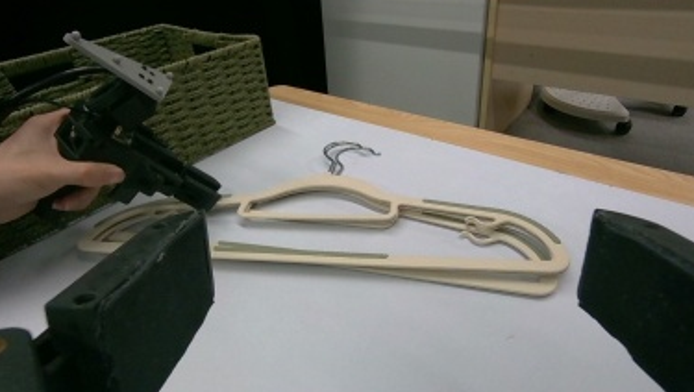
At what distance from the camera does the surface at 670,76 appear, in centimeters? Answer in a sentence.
Relative to the camera, the surface at 670,76 sits at a depth of 114.2cm.
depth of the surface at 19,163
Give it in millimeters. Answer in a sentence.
The distance between the lens and the surface at 19,163 is 316mm.
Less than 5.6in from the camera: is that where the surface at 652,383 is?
nope
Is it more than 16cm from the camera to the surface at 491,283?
yep
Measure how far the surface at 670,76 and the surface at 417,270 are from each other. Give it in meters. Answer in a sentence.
In the real scene, the surface at 670,76 and the surface at 417,270 are separated by 1.282m, point to point.
